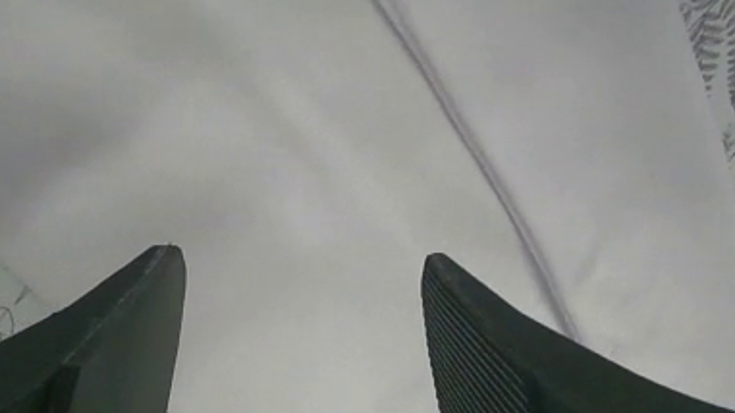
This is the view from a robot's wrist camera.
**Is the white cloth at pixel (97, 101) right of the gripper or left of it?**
left

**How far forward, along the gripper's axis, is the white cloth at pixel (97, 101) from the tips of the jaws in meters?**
0.065 m

